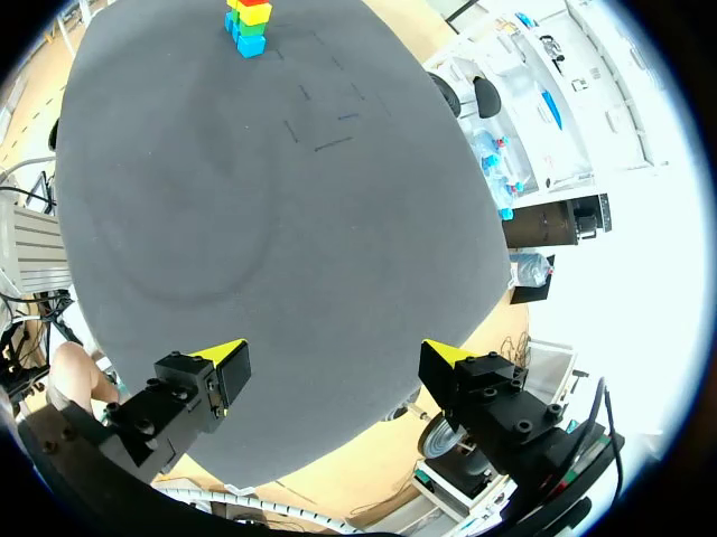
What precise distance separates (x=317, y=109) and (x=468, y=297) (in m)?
0.376

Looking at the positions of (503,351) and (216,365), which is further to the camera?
(503,351)

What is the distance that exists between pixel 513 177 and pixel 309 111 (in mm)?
1385

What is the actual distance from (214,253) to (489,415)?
0.257 m

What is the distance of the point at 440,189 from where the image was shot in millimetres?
342

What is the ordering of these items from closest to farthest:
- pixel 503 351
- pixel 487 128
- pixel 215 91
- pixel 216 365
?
pixel 216 365, pixel 215 91, pixel 487 128, pixel 503 351

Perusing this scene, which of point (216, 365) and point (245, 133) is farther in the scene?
point (245, 133)

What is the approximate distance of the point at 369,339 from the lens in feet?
0.957

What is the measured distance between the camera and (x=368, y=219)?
0.292m

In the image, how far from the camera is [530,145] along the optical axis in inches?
39.73

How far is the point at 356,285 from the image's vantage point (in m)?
0.286

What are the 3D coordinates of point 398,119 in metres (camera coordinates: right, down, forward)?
(0.084, -0.222, 0.316)

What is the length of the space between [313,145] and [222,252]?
16.5 centimetres

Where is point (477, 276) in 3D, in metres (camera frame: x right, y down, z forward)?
(0.237, 0.028, 0.375)

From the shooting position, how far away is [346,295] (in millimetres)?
281

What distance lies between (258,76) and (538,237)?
178.7 centimetres

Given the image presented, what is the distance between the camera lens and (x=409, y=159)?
1.049 feet

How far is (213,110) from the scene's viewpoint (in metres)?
0.216

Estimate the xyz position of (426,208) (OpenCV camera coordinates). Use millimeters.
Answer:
(120, -78, 329)

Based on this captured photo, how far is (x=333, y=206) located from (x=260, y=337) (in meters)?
0.172

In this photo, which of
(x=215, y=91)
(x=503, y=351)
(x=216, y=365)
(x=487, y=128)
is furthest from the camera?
(x=503, y=351)

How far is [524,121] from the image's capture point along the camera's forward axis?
34.06 inches

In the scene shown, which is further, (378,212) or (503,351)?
(503,351)
